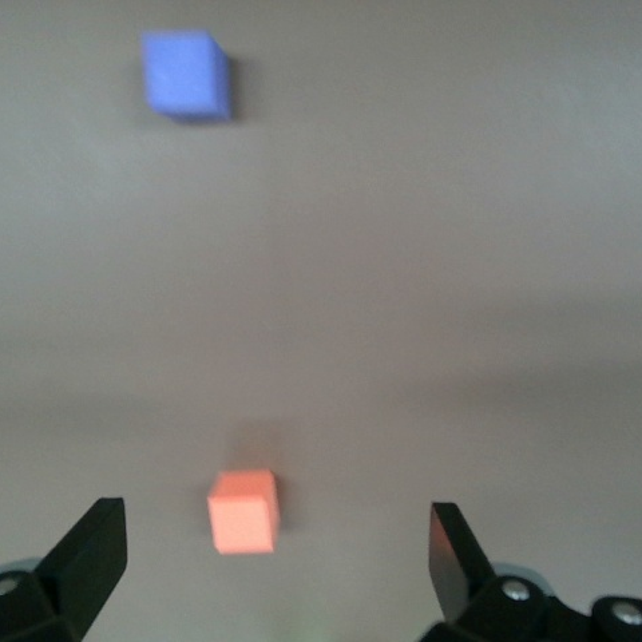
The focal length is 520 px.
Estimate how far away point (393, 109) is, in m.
0.508
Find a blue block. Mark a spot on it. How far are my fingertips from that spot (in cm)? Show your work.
Where the fingertips would meet: at (282, 511), depth ≈ 16.4 cm
Blue block: at (186, 67), depth ≈ 45.2 cm
Forward = object depth − fingertip depth = 45.2 − 16.4 = 28.8 cm
Right of the fingertips ≈ -10.3 cm
Down from the fingertips ≈ -28.4 cm
Distance = √(forward² + right² + down²) = √(28.8² + (-10.3)² + (-28.4)²) = 41.7 cm
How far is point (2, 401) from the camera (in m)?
0.593
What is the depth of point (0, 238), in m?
0.550
